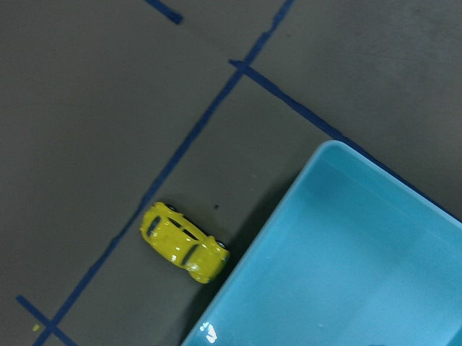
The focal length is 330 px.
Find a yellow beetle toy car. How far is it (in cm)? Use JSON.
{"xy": [191, 249], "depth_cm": 35.8}
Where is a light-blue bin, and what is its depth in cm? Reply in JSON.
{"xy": [354, 263], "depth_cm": 36.6}
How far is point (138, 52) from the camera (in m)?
0.41
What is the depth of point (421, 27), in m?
0.36
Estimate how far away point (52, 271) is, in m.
0.43
